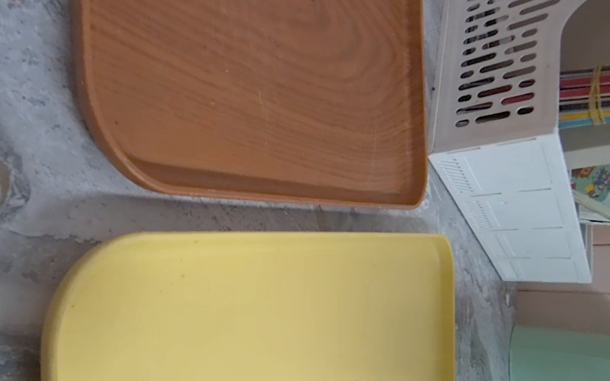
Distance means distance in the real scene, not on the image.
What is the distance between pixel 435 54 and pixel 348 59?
189mm

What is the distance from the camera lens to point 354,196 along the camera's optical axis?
0.947 ft

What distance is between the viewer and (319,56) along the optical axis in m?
0.266

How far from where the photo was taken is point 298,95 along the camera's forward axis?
0.244 meters

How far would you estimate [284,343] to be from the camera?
0.214m

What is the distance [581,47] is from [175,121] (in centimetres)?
37.8

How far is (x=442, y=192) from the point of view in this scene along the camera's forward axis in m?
0.460

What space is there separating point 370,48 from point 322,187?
0.120 m

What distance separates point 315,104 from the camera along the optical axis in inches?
10.13

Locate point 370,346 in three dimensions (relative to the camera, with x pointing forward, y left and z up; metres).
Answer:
(0.296, -0.042, -0.100)

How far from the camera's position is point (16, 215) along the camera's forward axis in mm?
106

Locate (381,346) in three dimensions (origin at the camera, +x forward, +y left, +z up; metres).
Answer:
(0.309, -0.051, -0.104)

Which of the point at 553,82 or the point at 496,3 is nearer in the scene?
the point at 553,82

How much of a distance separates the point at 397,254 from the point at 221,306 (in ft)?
0.639

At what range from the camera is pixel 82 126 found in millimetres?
129

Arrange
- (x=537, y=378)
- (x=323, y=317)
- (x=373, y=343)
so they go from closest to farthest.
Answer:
(x=323, y=317) → (x=373, y=343) → (x=537, y=378)

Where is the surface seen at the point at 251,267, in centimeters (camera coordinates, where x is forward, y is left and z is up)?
(19.6, 2.6, -3.4)

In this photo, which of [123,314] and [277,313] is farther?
[277,313]

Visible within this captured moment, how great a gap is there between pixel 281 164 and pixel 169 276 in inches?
3.62

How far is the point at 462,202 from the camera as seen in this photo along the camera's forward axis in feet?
1.596

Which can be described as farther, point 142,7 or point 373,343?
point 373,343

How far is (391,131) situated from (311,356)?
0.181 meters

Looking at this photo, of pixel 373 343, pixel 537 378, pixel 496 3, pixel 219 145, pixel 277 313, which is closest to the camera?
pixel 219 145
